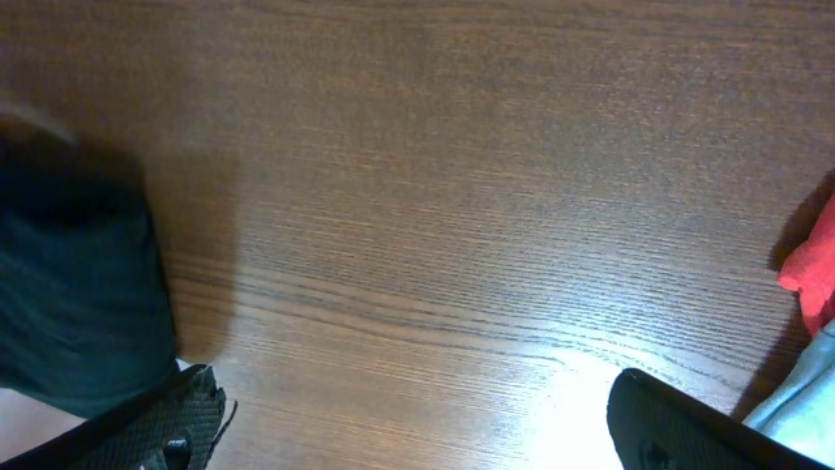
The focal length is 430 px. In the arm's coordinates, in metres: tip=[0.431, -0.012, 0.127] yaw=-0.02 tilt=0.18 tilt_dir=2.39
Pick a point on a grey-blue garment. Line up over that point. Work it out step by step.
Grey-blue garment: at (792, 417)
Going straight down, the gripper lands at: (450, 223)
Offset right in the picture ≈ 0.175 m
Offset up in the picture ≈ -0.090 m
Picture right, in the arm's axes = (cos(yaw), sin(yaw)) = (cos(-0.02), sin(-0.02)) = (1.000, -0.020)
Picture up, in the arm's axes = (-sin(yaw), cos(yaw)) = (0.020, 1.000)
Move = offset right × picture right + offset up × picture up = 0.175 × (1.000, -0.020) + (-0.090) × (0.020, 1.000) = (0.173, -0.093) m
Target = tip + move = (0.431, -0.012) + (0.173, -0.093) = (0.604, -0.105) m
Distance to move = √(0.173² + (-0.093)²) = 0.196 m
Already lined up (within 0.02 m)? 0.196 ≥ 0.02, so no
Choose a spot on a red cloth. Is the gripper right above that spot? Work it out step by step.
Red cloth: at (806, 274)
Going straight down, the gripper lands at: (450, 223)
Offset right in the picture ≈ 0.164 m
Offset up in the picture ≈ -0.014 m
Picture right, in the arm's axes = (cos(yaw), sin(yaw)) = (cos(-0.02), sin(-0.02)) = (1.000, -0.020)
Picture up, in the arm's axes = (-sin(yaw), cos(yaw)) = (0.020, 1.000)
Move = offset right × picture right + offset up × picture up = 0.164 × (1.000, -0.020) + (-0.014) × (0.020, 1.000) = (0.164, -0.017) m
Target = tip + move = (0.431, -0.012) + (0.164, -0.017) = (0.595, -0.029) m
Distance to move = √(0.164² + (-0.017)²) = 0.165 m
Lined up (within 0.02 m)? 0.165 ≥ 0.02, so no
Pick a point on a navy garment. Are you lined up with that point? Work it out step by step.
Navy garment: at (85, 308)
Going straight down, the gripper lands at: (450, 223)
Offset right in the picture ≈ -0.196 m
Offset up in the picture ≈ -0.047 m
Picture right, in the arm's axes = (cos(yaw), sin(yaw)) = (cos(-0.02), sin(-0.02)) = (1.000, -0.020)
Picture up, in the arm's axes = (-sin(yaw), cos(yaw)) = (0.020, 1.000)
Move = offset right × picture right + offset up × picture up = -0.196 × (1.000, -0.020) + (-0.047) × (0.020, 1.000) = (-0.197, -0.043) m
Target = tip + move = (0.431, -0.012) + (-0.197, -0.043) = (0.234, -0.055) m
Distance to move = √((-0.197)² + (-0.043)²) = 0.202 m
Lined up (within 0.02 m)? 0.202 ≥ 0.02, so no
